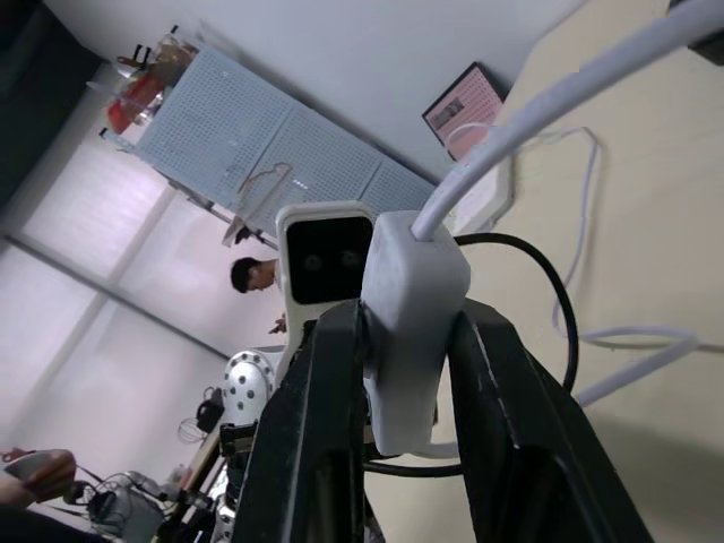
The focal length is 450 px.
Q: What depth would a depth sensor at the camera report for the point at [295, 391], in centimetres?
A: Around 6.9 centimeters.
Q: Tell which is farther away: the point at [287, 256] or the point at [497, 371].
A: The farther one is the point at [287, 256].
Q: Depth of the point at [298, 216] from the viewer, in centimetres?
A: It's roughly 19.8 centimeters from the lens.
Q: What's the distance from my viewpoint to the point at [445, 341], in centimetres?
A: Roughly 8.9 centimeters.
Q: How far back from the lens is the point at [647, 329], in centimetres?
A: 25.1 centimeters.
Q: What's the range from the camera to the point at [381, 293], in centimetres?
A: I'd say 8.7 centimeters.
